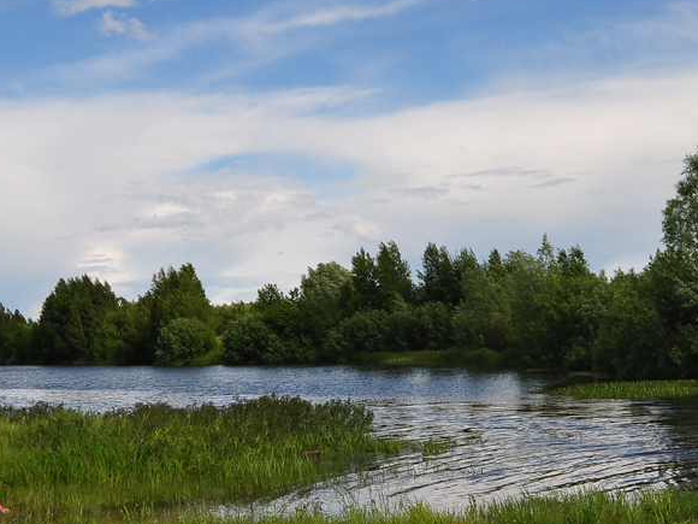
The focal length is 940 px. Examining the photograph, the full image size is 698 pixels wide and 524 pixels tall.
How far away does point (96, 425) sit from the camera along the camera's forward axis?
2815 cm

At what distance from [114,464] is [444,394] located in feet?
119

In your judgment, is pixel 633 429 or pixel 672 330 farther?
pixel 672 330

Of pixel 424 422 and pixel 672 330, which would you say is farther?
pixel 672 330

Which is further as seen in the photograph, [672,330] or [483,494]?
[672,330]

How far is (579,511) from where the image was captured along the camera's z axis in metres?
15.8

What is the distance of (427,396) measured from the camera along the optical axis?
183 ft

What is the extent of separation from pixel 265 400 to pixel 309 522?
781 inches

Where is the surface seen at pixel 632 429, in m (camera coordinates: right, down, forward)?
(10.00, 5.89, 32.37)

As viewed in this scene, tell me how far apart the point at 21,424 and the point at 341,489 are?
12587 mm

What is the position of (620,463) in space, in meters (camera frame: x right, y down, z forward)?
(7.20, 5.31, 24.36)

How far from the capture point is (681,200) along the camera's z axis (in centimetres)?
6466

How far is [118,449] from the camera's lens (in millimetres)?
24127

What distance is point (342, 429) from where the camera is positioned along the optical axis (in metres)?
31.7

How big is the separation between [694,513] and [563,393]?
37526 millimetres

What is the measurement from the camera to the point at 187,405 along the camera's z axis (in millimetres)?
48638

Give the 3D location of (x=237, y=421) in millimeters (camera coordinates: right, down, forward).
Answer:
(-3386, 4995, 30252)

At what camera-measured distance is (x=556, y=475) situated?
22.7 metres

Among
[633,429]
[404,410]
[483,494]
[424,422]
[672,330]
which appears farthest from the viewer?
[672,330]

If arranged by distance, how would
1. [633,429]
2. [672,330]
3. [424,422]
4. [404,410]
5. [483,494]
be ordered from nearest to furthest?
[483,494] → [633,429] → [424,422] → [404,410] → [672,330]

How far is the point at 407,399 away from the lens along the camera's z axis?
5404 cm

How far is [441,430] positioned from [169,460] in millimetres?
13575

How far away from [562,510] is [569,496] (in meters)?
1.80
